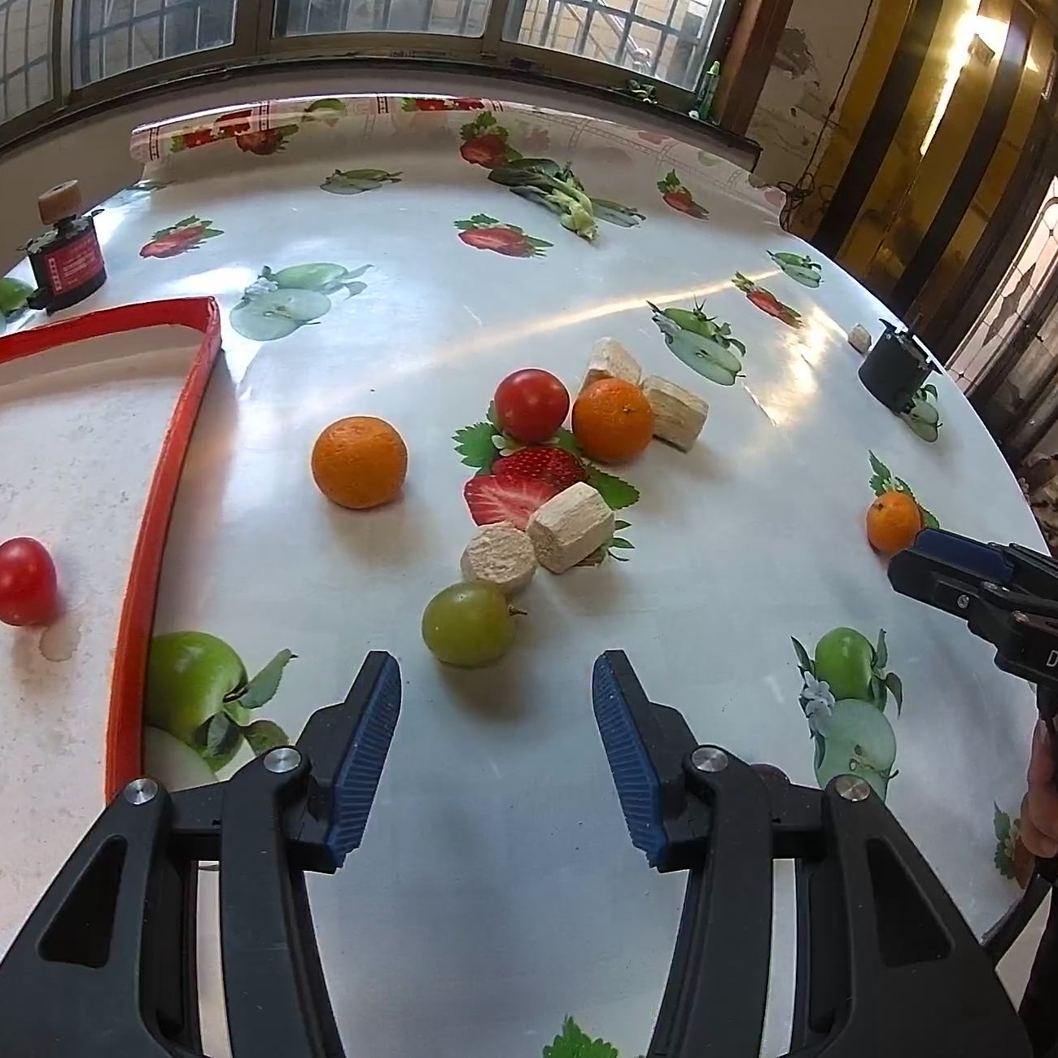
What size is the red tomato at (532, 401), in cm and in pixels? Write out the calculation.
Actual size ≈ 3.2 cm
Opposite edges: (510, 435), (551, 373)
Apparent size = √((551 − 510)² + (435 − 373)²) = 74 px
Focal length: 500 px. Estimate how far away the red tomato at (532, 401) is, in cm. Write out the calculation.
Depth = focal length × actual size ÷ apparent size = 500 × 3.2 ÷ 74 = 21.6 cm
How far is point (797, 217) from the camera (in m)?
1.103
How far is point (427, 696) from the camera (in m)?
0.150
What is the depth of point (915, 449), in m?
0.315
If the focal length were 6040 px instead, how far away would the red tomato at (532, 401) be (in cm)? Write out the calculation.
Depth = focal length × actual size ÷ apparent size = 6040 × 3.2 ÷ 74 = 261.2 cm
